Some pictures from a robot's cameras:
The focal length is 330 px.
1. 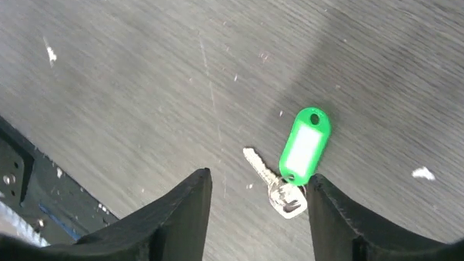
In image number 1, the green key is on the right.
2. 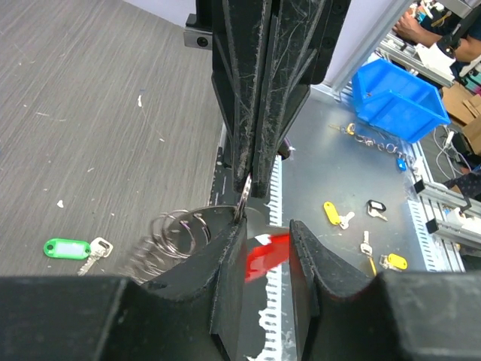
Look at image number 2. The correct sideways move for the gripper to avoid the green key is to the right.
